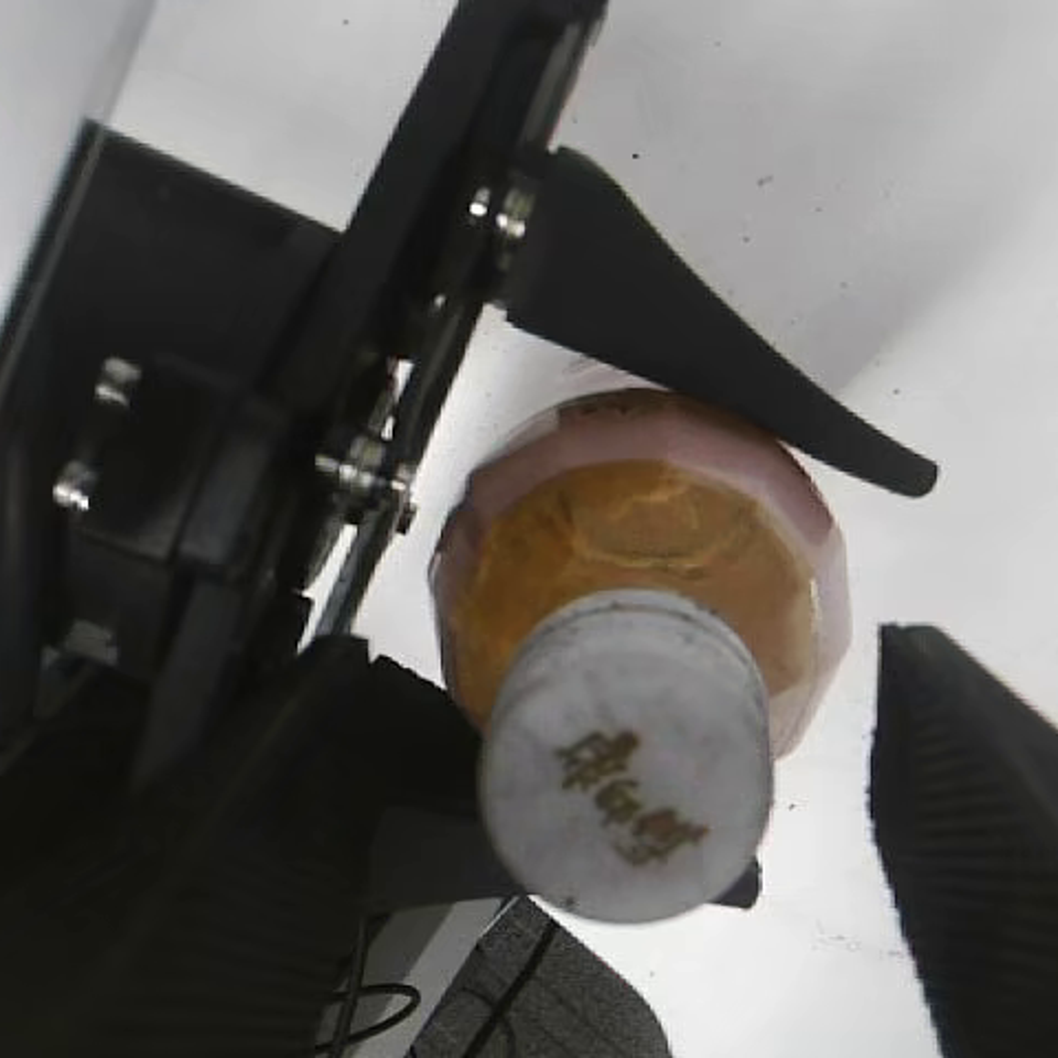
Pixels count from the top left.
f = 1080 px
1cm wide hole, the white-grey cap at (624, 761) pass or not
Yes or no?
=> No
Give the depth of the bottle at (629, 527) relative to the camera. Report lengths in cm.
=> Around 13cm
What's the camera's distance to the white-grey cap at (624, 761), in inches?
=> Around 4in
